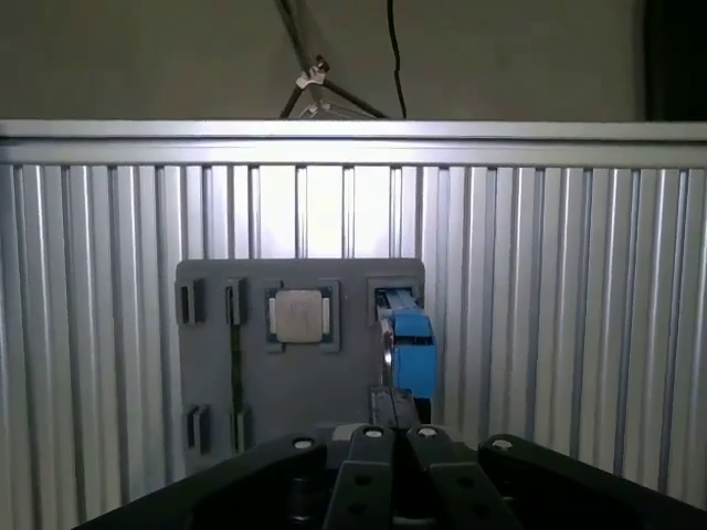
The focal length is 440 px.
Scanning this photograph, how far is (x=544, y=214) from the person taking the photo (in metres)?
0.36

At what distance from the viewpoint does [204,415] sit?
0.36 meters

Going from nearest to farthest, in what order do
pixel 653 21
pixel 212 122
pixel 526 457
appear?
pixel 526 457, pixel 212 122, pixel 653 21

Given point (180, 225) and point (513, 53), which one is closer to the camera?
point (180, 225)

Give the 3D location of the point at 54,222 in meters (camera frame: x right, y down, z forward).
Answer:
(-0.254, -0.040, 0.366)

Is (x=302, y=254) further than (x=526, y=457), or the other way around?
(x=302, y=254)

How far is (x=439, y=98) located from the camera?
1094 mm

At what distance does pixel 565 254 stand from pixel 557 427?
150mm

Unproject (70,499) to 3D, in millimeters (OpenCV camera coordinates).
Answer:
(-254, 205, 386)

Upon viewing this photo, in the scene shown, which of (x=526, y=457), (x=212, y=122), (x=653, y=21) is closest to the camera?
(x=526, y=457)

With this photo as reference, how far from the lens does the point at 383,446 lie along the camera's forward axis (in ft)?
0.35

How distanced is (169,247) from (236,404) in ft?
0.47

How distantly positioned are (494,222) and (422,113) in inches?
32.04

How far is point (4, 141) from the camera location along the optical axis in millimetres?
362

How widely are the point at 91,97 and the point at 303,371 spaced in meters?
1.15

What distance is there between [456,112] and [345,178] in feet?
2.74

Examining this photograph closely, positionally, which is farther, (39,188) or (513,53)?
(513,53)

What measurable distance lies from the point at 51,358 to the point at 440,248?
35.0 cm

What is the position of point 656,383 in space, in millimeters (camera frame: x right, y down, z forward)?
(260, 98, 372)

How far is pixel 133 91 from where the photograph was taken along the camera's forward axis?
1135 millimetres

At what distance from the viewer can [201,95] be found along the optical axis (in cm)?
112.9

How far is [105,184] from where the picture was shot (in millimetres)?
362

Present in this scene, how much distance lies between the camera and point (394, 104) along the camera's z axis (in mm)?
1116
